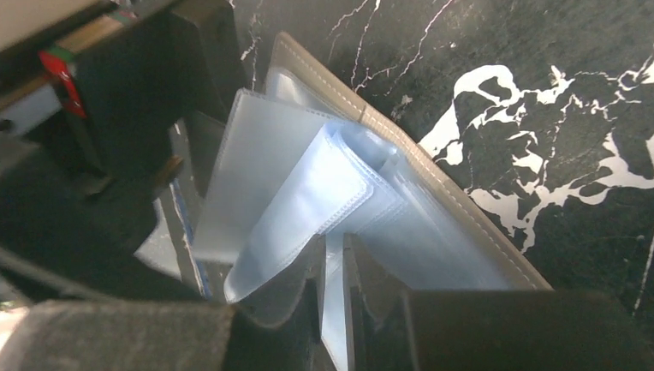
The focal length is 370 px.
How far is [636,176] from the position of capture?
8.8 cm

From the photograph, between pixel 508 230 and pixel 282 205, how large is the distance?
9.0cm

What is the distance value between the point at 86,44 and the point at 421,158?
0.366 feet

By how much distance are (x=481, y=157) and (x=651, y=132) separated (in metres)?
0.044

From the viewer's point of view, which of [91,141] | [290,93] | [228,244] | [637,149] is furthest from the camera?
[228,244]

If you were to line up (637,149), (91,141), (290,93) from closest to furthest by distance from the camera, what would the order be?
(637,149)
(91,141)
(290,93)

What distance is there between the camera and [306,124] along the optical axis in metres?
0.150

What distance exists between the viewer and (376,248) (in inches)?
5.79

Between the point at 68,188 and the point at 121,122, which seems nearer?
the point at 68,188

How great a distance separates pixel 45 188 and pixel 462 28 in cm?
12.6

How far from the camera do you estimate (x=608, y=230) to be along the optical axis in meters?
0.094

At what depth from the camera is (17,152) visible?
84 millimetres

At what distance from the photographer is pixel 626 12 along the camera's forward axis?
0.284ft

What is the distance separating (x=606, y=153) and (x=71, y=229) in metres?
0.140

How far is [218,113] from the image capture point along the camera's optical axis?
148 mm

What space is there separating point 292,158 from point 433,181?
5.8 cm

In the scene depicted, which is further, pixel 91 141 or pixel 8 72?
pixel 91 141

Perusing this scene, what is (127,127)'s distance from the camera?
0.133 meters

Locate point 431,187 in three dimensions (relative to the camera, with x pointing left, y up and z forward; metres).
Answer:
(-0.038, -0.001, 0.134)

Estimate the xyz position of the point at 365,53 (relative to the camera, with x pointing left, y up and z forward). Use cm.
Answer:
(-1.6, 5.5, 15.5)

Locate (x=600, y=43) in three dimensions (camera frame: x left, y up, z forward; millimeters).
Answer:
(-69, 36, 91)

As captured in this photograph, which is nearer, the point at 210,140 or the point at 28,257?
the point at 28,257

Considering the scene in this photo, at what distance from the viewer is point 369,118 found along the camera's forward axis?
14.9cm
